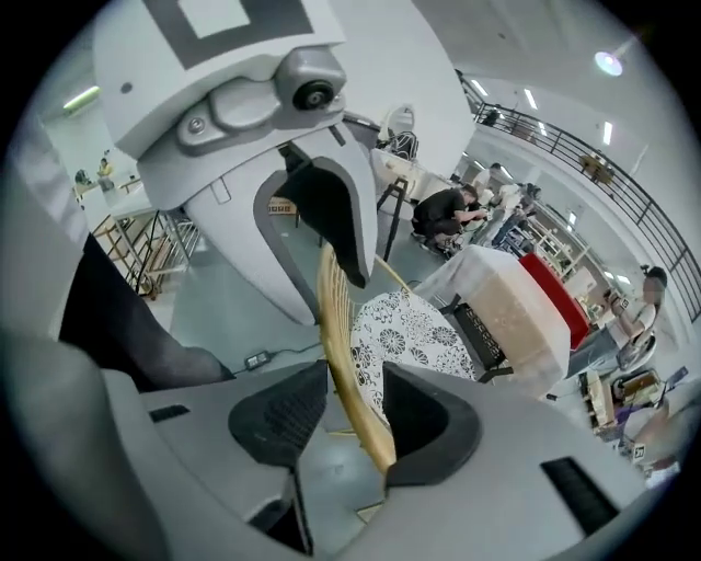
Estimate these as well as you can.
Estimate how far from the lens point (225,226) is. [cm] The camera is 7.5 cm from point (225,226).
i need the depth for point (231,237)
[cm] Looks like 7.9 cm.
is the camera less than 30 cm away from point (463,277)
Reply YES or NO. NO
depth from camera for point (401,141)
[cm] The camera is 181.4 cm from point (401,141).
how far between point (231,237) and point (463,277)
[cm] ~77.8 cm
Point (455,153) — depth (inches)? About 96.2 in.
